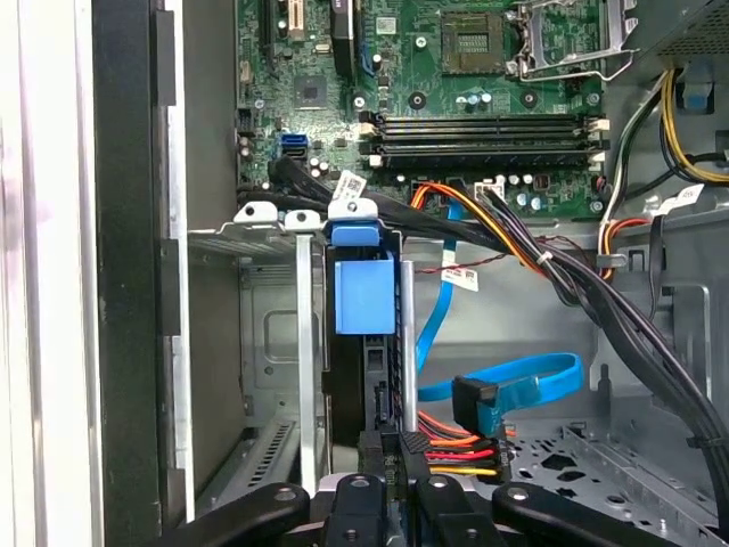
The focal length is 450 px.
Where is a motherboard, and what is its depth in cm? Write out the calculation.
Location: (403, 94)
Opposite edges: (238, 109), (601, 109)
Size in the image = 601 - 238 = 363 px
Physical size ≈ 24.1 cm
Depth = focal length · physical size / size in the image = 450 · 24.1 / 363 = 29.9 cm
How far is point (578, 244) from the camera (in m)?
0.307
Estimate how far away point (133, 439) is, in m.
0.143
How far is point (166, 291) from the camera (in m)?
0.147
